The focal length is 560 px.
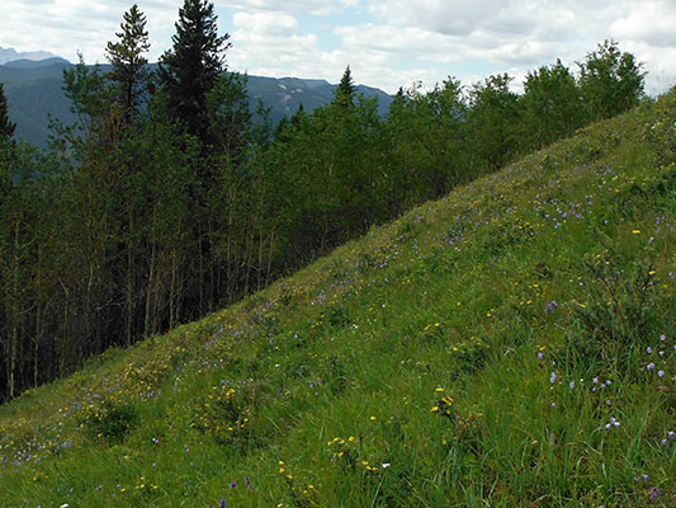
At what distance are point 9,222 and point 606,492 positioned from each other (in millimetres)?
39513

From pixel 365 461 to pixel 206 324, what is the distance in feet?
49.6

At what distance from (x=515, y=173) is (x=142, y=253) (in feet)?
117

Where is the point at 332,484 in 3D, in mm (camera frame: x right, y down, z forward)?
(-43, 1484, 3622)

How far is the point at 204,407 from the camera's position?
6540mm

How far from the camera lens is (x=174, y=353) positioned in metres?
12.7

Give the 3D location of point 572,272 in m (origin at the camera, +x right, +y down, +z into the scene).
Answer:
(2.43, 0.19, 6.06)

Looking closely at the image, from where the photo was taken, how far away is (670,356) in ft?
12.7

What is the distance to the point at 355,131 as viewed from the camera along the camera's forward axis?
48693 mm

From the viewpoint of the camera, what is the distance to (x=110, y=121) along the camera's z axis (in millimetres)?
38840

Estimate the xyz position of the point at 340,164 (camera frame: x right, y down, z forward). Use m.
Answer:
(0.08, -7.76, 48.62)

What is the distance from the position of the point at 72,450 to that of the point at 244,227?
1536 inches

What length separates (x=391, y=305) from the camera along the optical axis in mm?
8209

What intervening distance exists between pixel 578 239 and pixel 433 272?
7.89ft

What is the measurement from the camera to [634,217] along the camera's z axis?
694 centimetres

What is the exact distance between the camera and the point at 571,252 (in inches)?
268

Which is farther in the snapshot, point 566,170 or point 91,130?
point 91,130

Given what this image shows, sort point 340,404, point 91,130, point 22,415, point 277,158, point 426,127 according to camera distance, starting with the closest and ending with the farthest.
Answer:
point 340,404 < point 22,415 < point 91,130 < point 277,158 < point 426,127

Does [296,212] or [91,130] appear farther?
[296,212]

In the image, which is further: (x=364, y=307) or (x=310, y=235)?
(x=310, y=235)

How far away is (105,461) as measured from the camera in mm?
6198

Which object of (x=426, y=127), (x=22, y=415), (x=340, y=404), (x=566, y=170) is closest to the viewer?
(x=340, y=404)

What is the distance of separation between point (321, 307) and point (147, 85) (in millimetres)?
38480
